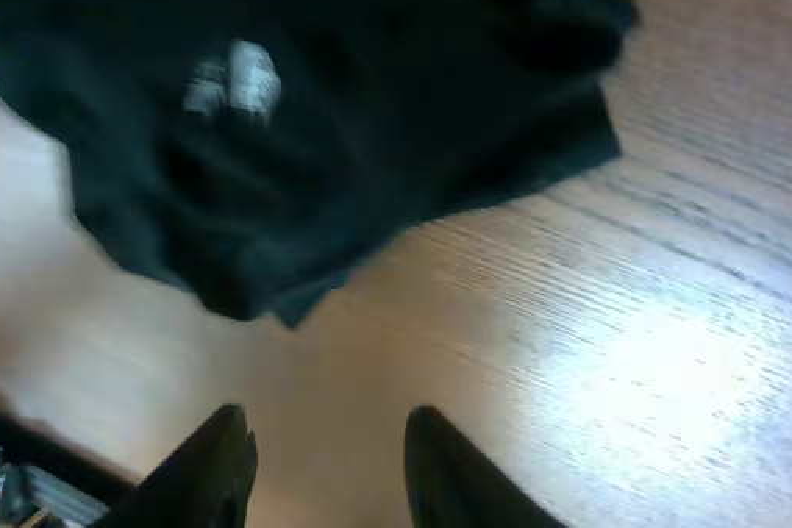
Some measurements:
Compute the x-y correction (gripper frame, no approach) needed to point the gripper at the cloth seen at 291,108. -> Approximately 0.4 in to the left and 1.8 in up.
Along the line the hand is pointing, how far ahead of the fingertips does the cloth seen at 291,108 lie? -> The cloth seen at 291,108 is 3.3 in ahead.
